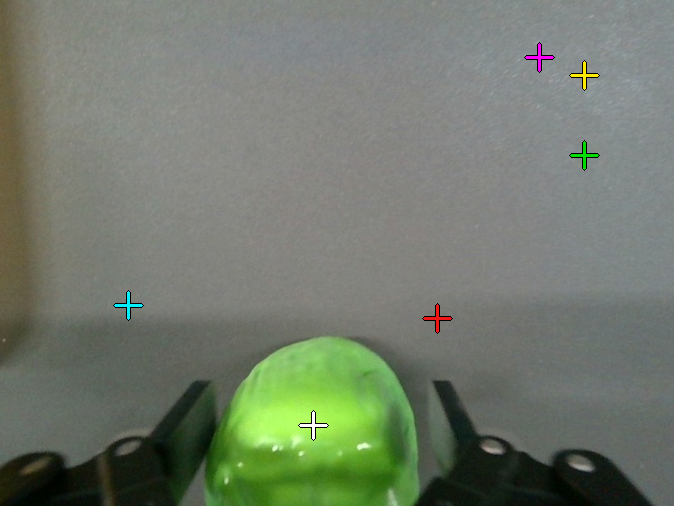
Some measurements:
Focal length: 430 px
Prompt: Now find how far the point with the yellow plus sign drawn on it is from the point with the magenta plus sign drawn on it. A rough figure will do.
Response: 19 mm

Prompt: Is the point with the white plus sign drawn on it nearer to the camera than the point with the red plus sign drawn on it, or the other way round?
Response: the point with the white plus sign drawn on it

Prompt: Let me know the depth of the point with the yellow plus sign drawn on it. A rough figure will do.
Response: 164 mm

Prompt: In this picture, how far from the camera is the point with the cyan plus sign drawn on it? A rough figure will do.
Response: 183 mm

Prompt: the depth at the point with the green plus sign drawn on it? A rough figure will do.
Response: 168 mm

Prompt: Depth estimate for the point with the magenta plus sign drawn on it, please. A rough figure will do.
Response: 165 mm

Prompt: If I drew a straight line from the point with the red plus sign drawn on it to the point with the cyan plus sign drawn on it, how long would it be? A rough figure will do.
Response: 131 mm

